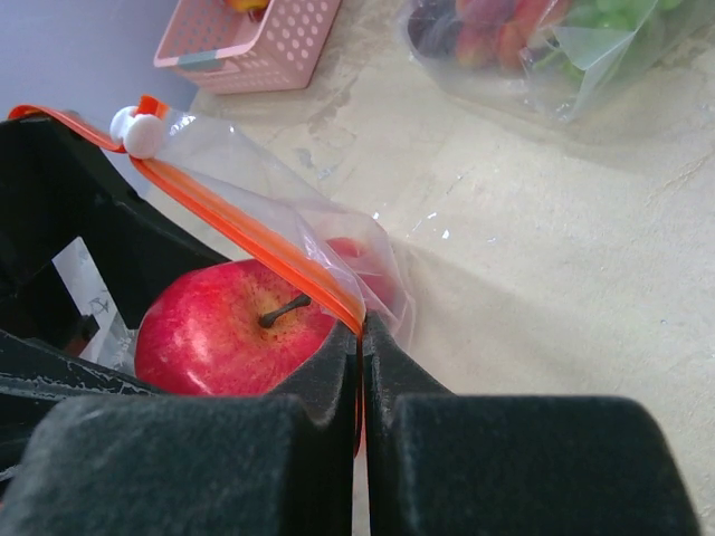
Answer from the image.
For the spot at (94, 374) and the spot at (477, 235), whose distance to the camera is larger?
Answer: spot at (477, 235)
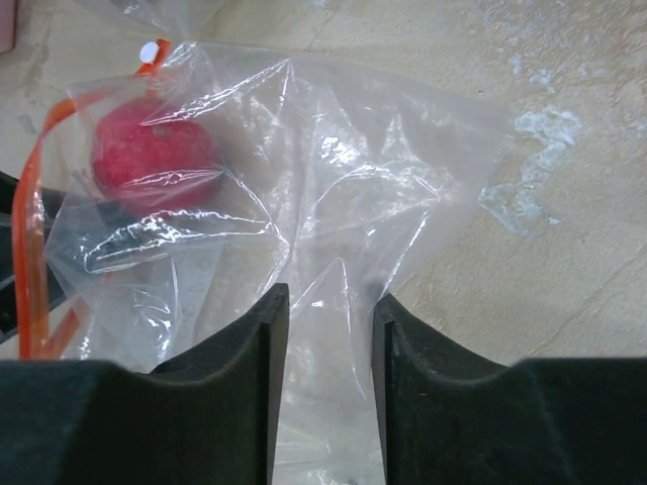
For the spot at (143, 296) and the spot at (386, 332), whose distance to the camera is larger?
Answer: spot at (143, 296)
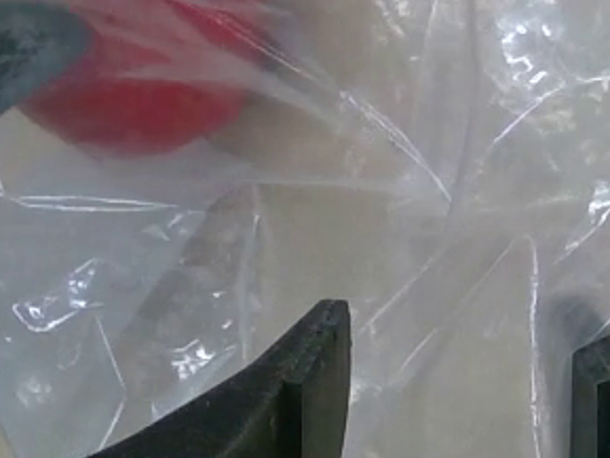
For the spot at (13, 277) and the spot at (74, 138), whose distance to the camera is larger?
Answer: spot at (13, 277)
